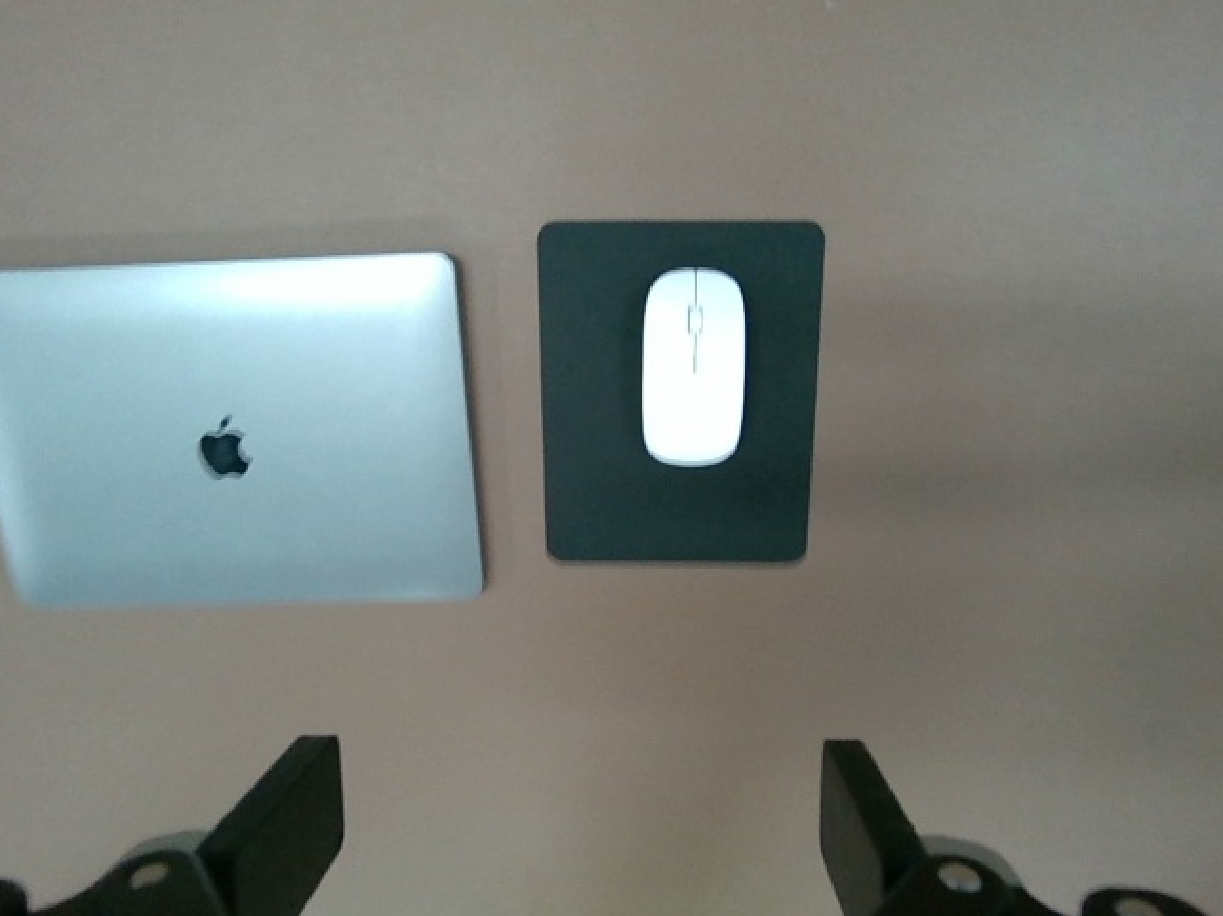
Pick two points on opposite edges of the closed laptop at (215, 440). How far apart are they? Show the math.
Real size ≈ 21.3 cm
Edges: (209, 263), (222, 602)
Apparent size = √((222 − 209)² + (602 − 263)²) = 339 px
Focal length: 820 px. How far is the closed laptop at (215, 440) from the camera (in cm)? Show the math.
Distance = focal length × real size ÷ apparent size = 820 × 21.3 ÷ 339 = 51.5 cm
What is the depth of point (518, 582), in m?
0.524
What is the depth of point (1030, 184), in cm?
45.4
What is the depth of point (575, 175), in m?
0.455
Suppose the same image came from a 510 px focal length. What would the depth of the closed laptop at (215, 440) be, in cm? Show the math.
Distance = focal length × real size ÷ apparent size = 510 × 21.3 ÷ 339 = 32.0 cm
